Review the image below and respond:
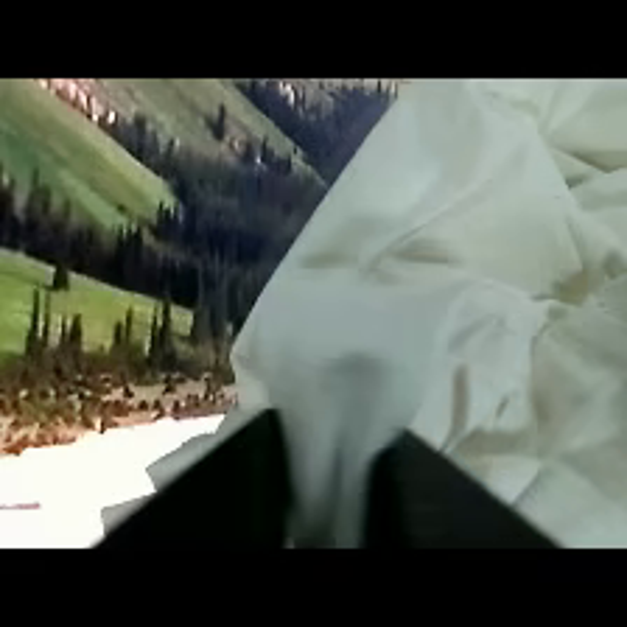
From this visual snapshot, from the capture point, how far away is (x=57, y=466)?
0.839 ft

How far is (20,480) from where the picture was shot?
25.2 centimetres
